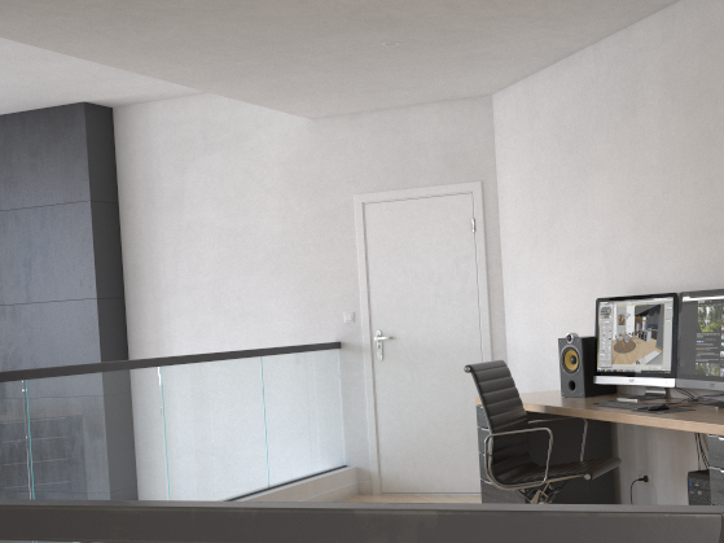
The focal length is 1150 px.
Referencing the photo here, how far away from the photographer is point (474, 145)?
7.80 m

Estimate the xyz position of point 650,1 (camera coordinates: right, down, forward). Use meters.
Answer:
(1.40, -1.31, 5.56)

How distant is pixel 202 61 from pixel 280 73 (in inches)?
21.1

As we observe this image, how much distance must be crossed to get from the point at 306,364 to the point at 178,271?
1598 millimetres

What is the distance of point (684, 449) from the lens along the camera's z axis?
18.5ft

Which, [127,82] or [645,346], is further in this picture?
[127,82]

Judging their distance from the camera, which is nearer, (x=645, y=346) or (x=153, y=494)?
(x=645, y=346)

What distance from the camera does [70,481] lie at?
5805 mm

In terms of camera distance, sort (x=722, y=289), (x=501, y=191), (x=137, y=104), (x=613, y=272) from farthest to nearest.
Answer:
(x=137, y=104)
(x=501, y=191)
(x=613, y=272)
(x=722, y=289)

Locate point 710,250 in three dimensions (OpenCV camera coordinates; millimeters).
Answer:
(1658, -102, 5362)

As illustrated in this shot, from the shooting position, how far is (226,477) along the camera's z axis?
274 inches

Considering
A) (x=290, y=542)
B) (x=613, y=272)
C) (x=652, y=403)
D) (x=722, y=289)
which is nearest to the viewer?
(x=290, y=542)

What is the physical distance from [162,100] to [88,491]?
12.9 feet

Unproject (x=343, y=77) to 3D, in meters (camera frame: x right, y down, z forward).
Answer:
(-0.10, -1.16, 7.01)

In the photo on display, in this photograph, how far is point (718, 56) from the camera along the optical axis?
5259 millimetres

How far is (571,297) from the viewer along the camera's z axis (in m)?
6.74

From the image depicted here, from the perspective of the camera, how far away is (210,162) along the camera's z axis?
8.80m

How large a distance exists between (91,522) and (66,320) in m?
7.67

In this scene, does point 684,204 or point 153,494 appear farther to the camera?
point 153,494

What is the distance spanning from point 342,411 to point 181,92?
265 cm

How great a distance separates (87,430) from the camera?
5.94m

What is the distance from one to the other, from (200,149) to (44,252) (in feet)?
4.80

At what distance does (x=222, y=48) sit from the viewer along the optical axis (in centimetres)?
619
